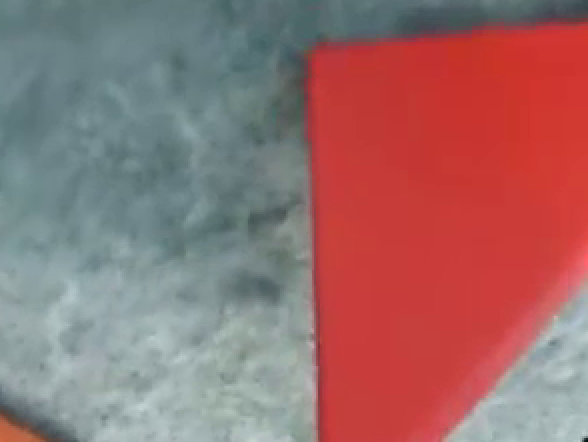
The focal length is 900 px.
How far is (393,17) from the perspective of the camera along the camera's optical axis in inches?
5.23

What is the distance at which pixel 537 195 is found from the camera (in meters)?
0.11

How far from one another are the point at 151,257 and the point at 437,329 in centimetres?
5.6

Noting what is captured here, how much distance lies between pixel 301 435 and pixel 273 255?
3.2 centimetres

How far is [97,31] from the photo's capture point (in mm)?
139

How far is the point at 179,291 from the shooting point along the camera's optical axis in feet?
0.48

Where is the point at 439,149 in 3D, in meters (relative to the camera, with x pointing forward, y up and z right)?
(0.116, 0.009, 0.019)

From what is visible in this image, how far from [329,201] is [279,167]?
0.082ft

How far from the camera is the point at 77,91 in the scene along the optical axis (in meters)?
0.14

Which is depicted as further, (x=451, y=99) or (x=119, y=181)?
(x=119, y=181)

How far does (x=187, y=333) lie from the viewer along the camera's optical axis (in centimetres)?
14.9

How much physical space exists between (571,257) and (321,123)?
1.48 inches

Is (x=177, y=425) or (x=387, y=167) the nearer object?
(x=387, y=167)

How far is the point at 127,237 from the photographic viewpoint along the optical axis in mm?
146

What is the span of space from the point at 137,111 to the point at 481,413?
72 mm

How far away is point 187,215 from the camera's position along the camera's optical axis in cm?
14.4

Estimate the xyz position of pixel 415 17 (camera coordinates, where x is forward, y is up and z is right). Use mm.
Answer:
(132, 29, 18)

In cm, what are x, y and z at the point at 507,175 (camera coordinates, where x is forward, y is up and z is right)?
(11.3, 0.6, 2.7)

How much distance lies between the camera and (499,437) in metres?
0.15

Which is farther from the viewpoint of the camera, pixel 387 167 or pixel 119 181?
pixel 119 181

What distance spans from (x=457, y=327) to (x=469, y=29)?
48 mm
